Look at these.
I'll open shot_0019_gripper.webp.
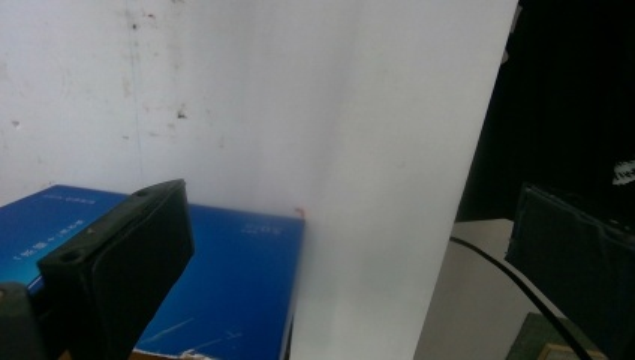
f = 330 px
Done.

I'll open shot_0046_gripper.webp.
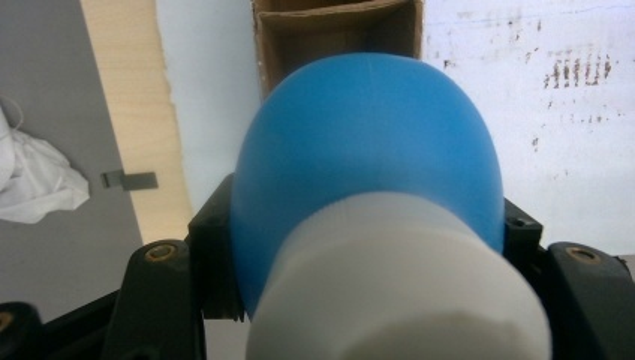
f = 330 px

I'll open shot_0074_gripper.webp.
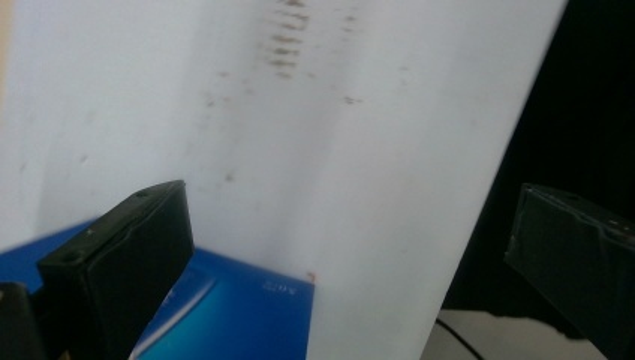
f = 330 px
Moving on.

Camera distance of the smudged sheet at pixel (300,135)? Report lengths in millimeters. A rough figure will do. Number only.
325
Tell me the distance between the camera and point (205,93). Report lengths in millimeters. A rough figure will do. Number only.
321
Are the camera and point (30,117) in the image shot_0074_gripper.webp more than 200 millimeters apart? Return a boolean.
true
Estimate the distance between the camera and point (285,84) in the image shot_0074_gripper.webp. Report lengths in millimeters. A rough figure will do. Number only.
317
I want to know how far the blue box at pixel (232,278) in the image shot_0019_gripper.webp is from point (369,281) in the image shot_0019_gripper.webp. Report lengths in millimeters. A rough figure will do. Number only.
158
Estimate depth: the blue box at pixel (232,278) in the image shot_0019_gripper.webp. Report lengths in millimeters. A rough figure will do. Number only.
227
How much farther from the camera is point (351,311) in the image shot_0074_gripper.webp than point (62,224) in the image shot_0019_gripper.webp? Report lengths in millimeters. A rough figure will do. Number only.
106
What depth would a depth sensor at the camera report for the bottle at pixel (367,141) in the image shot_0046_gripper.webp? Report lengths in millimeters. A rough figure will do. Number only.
80
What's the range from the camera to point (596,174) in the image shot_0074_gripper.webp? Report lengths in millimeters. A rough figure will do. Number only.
385
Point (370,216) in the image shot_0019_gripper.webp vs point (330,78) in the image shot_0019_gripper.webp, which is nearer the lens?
point (330,78) in the image shot_0019_gripper.webp
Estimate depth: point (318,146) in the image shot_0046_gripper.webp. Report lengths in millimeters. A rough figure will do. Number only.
81
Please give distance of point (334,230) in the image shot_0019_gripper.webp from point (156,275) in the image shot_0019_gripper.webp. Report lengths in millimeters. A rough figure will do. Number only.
246
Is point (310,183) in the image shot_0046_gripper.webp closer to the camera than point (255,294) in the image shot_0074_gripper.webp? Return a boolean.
true
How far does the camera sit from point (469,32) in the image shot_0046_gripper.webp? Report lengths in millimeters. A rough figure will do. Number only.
344
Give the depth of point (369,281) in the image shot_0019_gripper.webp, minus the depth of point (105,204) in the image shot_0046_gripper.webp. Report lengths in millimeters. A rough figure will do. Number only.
-806
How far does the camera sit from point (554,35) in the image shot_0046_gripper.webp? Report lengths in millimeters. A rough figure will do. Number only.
347
